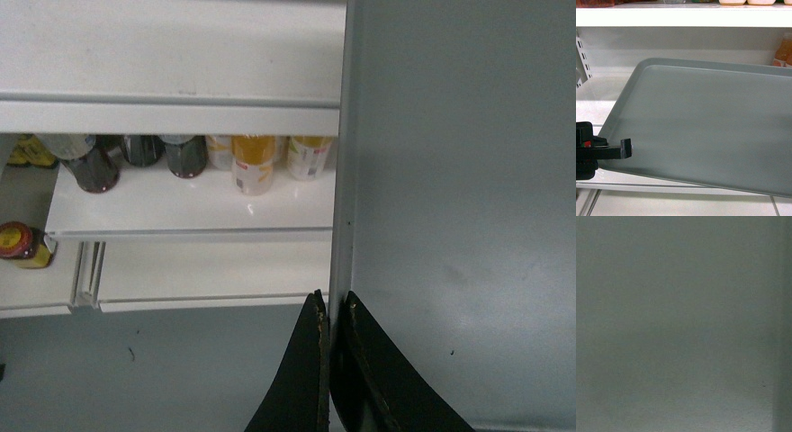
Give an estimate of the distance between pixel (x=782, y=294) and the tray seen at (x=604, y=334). ~57mm.
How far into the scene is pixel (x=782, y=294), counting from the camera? ~112mm.
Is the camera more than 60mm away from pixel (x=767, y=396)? Yep.
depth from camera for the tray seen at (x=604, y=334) ~131mm.
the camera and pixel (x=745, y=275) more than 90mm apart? Yep.
